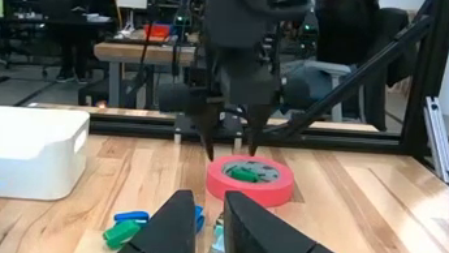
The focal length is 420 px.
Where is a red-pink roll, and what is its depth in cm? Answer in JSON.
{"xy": [271, 193], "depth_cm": 53.1}
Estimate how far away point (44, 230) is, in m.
0.460
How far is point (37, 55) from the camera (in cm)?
456.2
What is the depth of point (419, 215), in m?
0.533
